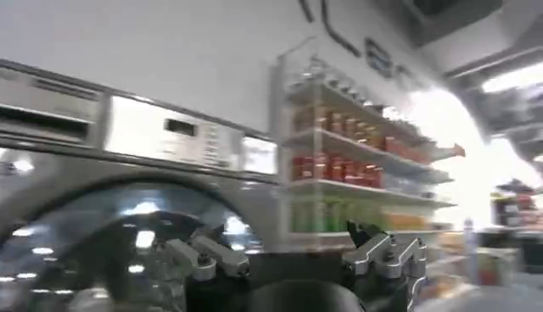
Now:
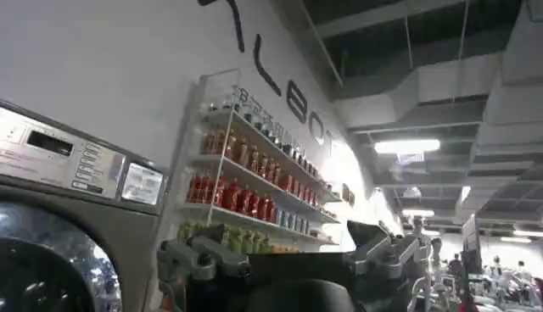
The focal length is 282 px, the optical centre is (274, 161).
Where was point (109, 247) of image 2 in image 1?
[244, 215]
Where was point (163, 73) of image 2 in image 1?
[243, 64]
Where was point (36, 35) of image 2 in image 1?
[141, 60]
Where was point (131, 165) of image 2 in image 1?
[246, 139]
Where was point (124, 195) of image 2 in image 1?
[246, 167]
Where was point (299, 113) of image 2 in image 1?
[384, 70]
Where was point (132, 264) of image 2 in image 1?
[267, 232]
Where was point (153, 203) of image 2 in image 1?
[272, 172]
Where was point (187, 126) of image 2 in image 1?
[274, 109]
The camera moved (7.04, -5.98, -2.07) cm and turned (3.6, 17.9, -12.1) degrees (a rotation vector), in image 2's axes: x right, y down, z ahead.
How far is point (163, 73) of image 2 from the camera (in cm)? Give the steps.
In image 1: (243, 64)
Lens distortion: small
Corrected for the turn = (243, 64) rotated by (-3.6, -17.9, 12.1) degrees = (171, 63)
Shift in y = 63 − 73 = -10 px
Pixels from centre = 63 − 161 = -98 px
Depth = (focal length × move down − pixels from centre × move ahead) ÷ shift = (282 × (-5.98) − (-98) × (-2.07)) ÷ (-10) = (-1686.36 − 202.86) ÷ (-10) = -1889.22 ÷ (-10) = 188.9 cm
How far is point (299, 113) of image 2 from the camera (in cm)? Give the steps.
In image 1: (384, 70)
Lens distortion: small
Corrected for the turn = (384, 70) rotated by (-3.6, -17.9, 12.1) degrees = (303, 109)
Shift in x = 303 − 299 = 4 px, too small to triangulate
Estimated depth ≈ 398.4 cm
